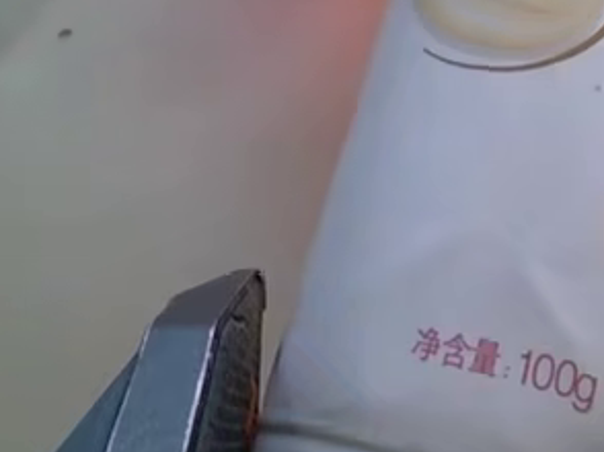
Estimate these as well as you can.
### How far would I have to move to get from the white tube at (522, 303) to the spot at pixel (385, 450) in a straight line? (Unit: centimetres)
1.8 centimetres.

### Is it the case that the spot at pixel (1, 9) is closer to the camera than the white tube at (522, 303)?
Nope.

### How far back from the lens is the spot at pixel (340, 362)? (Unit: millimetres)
76 millimetres.

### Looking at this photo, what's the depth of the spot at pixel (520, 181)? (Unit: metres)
0.078 metres.

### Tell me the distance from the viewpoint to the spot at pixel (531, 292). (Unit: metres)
0.073 metres.

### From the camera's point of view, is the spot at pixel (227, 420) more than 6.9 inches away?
Nope.

